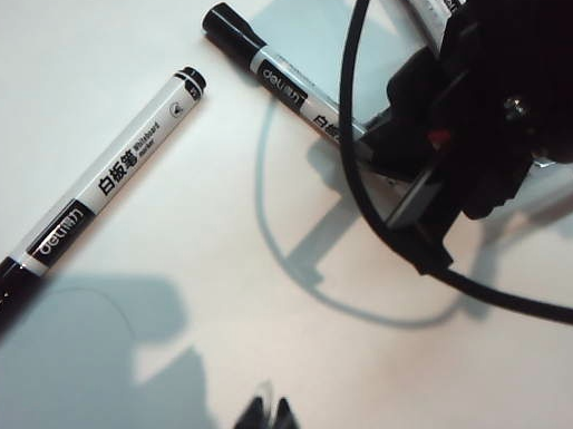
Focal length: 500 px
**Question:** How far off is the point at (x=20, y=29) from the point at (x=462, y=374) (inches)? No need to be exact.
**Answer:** 10 in

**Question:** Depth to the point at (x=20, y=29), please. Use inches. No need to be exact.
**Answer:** 10 in

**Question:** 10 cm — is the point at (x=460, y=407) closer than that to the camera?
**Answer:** no

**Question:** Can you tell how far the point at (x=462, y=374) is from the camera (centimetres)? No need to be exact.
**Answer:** 23 cm

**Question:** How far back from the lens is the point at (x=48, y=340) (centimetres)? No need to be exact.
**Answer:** 21 cm

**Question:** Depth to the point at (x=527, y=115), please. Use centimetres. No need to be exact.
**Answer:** 15 cm

